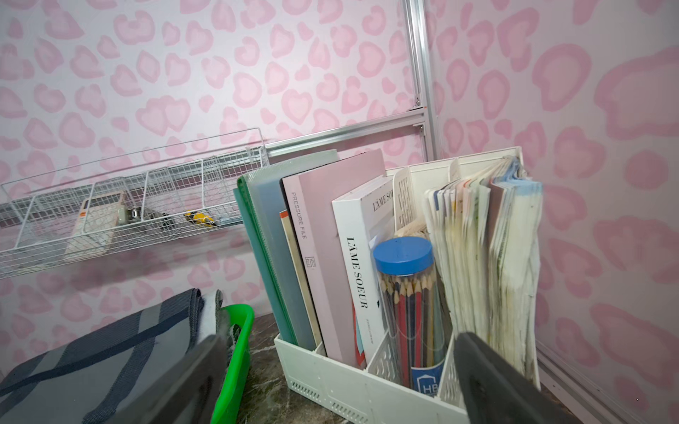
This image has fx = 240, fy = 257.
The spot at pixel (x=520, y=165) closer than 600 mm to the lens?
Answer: yes
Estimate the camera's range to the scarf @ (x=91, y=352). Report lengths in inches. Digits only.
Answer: 14.9
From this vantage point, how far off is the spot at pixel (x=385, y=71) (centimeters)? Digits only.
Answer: 57.9
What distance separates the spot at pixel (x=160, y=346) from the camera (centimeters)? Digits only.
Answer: 36.3
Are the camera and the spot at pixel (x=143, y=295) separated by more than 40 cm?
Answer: yes
